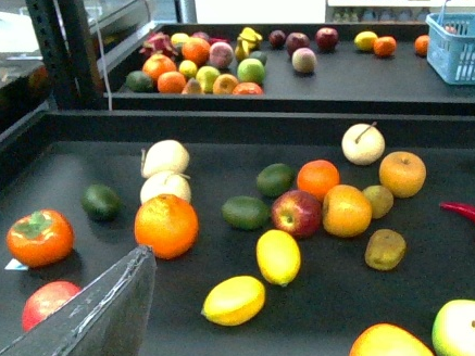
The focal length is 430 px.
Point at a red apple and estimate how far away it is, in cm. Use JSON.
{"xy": [297, 213], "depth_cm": 70.0}
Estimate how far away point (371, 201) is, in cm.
77.5
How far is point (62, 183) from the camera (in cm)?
87.6
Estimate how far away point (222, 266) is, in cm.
67.6
